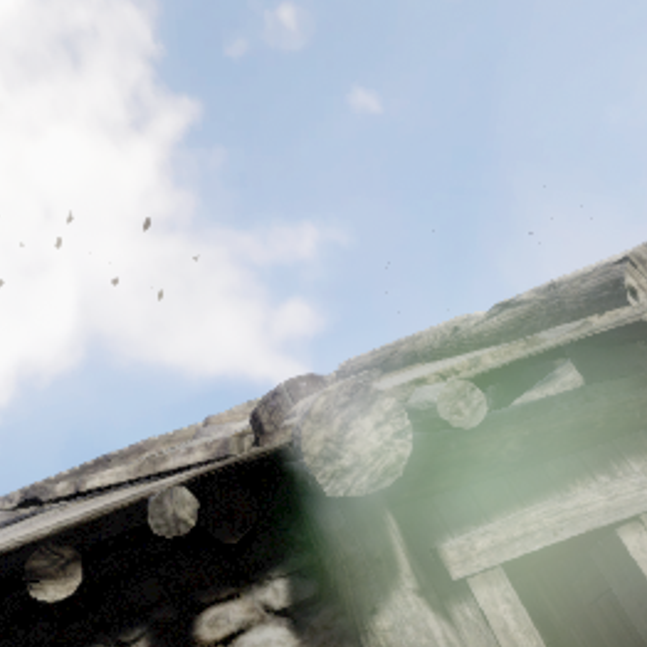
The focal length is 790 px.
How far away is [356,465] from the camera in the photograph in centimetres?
382

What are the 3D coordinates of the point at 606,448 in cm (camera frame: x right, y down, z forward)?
(171, 78, 496)

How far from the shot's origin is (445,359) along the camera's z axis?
281 inches

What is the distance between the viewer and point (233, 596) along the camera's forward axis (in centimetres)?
411

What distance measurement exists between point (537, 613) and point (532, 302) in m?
3.31

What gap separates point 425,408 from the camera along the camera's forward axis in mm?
3937

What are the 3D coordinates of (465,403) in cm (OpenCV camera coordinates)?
(67, 40, 383)

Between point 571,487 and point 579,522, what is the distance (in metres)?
0.30

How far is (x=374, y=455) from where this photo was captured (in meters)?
3.85

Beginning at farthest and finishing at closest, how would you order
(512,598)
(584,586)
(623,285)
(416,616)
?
(584,586) > (623,285) > (512,598) > (416,616)

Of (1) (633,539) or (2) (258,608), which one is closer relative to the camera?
(2) (258,608)

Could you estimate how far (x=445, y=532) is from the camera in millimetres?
4572

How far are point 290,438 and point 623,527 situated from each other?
2.03m

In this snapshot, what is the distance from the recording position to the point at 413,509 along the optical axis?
465 centimetres

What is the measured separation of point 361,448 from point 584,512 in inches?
60.8

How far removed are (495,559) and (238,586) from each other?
142cm

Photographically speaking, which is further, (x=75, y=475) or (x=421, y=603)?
(x=75, y=475)

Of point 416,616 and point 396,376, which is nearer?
point 416,616

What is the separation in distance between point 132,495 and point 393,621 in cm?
146

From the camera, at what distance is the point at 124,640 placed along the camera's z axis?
12.9 ft

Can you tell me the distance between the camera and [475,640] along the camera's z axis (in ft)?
13.7

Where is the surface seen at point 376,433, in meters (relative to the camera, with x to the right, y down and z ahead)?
(0.25, 0.55, 3.88)

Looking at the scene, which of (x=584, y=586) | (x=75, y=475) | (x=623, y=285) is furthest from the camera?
(x=75, y=475)
